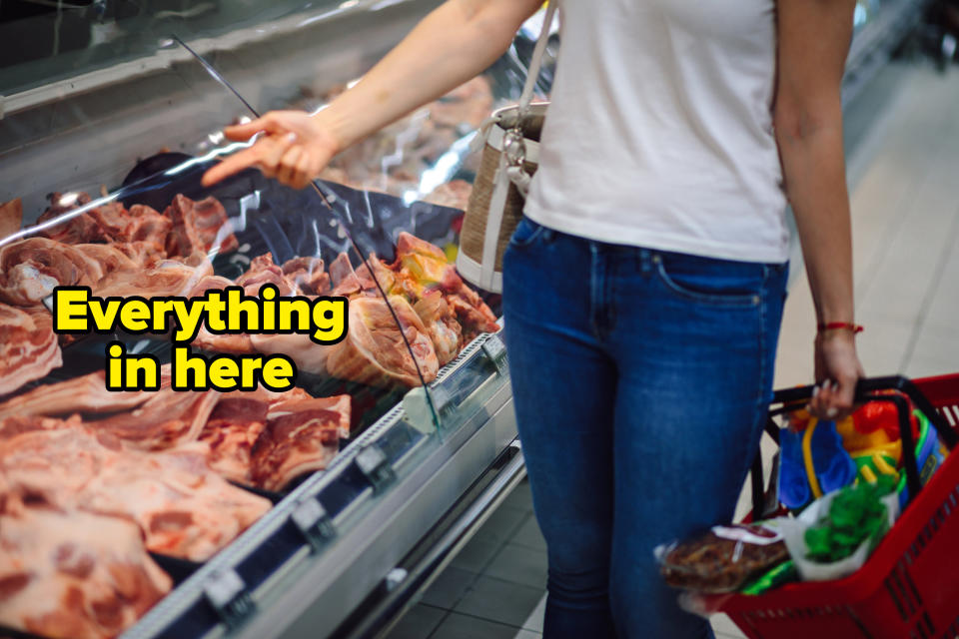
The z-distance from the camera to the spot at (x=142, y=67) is 2.26 meters.
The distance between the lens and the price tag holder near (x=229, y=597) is 1.62 meters.
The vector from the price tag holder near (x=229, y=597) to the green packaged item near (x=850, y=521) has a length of 0.71 meters.
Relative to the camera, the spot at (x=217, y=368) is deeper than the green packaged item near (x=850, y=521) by 0.44 meters.
